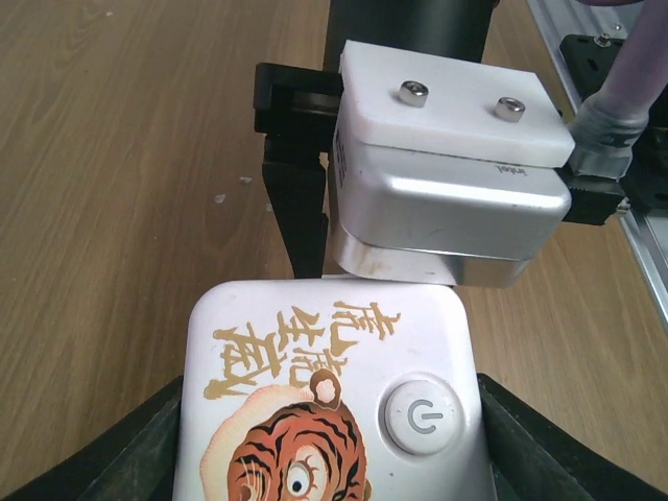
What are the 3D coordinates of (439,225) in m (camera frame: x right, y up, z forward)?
(0.019, 0.005, 0.072)

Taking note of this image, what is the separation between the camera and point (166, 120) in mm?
287

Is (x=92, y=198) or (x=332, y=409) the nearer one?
(x=332, y=409)

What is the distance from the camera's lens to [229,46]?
1.102 ft

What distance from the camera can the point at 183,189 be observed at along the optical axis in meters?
0.259

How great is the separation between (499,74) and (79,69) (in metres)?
0.331

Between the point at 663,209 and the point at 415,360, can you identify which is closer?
the point at 415,360

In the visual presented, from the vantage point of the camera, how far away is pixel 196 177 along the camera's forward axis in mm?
264

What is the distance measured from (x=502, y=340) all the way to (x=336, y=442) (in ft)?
0.598

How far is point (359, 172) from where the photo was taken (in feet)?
0.226

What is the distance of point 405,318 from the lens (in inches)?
3.15

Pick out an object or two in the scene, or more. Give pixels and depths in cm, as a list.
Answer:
- plug [313, 344]: 7.7 cm

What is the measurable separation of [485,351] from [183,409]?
7.37 inches

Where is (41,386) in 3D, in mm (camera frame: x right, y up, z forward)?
(-139, -63, 193)

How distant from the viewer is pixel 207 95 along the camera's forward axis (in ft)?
0.997

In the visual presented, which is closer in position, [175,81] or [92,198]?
[92,198]

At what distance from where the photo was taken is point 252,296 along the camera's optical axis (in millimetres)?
80

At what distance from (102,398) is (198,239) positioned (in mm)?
96
